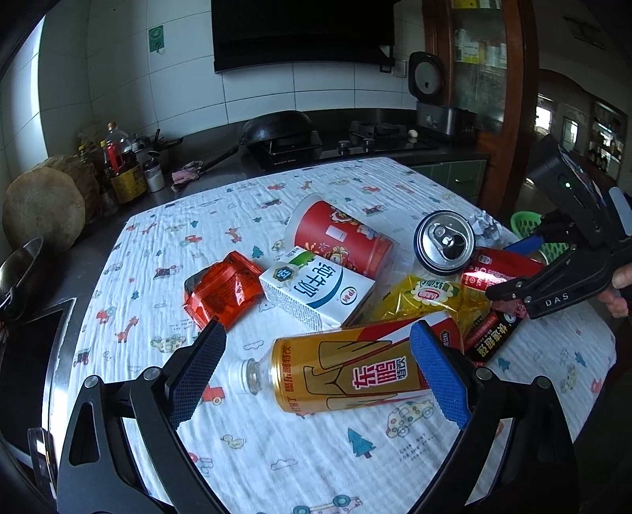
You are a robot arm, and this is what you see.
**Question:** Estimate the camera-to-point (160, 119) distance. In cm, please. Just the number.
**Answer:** 79.7

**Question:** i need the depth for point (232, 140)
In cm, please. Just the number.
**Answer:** 98.4

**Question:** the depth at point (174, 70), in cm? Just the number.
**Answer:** 68.6

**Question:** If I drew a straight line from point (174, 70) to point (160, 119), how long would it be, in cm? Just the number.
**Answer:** 23.9

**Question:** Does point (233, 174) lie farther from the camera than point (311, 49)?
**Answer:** No

